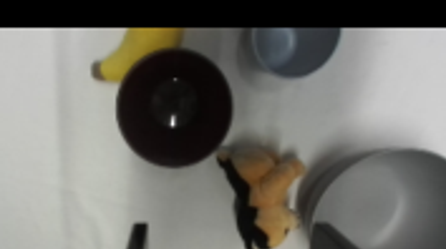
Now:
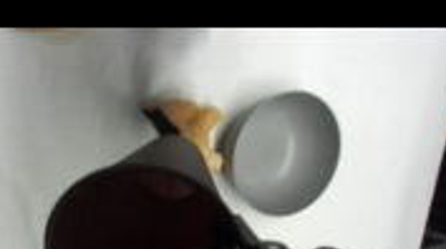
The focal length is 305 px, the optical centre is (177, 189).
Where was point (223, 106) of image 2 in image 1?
[310, 159]
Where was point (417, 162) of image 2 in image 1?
out of view
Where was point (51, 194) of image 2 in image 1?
[123, 230]
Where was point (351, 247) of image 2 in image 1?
out of view
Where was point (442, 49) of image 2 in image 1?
out of view
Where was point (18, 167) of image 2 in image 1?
[98, 203]
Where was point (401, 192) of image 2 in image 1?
out of view
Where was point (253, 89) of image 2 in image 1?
[353, 137]
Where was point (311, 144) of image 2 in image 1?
[429, 209]
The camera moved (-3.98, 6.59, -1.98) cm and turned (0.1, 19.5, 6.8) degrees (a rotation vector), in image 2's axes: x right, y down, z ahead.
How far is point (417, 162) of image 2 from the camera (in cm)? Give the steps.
Same point in image 1: out of view, so can't triangulate
Depth by eye ≈ 60.1 cm
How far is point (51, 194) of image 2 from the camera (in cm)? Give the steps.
Same point in image 1: (123, 230)
Lens distortion: small
Without the rotation = (123, 230) rotated by (-0.1, -19.5, -6.8) degrees = (11, 249)
Parallax in y = 249 − 194 = 55 px
Pixels from centre = 249 − 189 = 60 px
Depth = (focal length × move down − pixels from centre × move ahead) / parallax = (305 × 6.59 − 60 × (-1.98)) / 55 = (2009.95 − (-118.8)) / 55 = 2128.75 / 55 = 38.7 cm
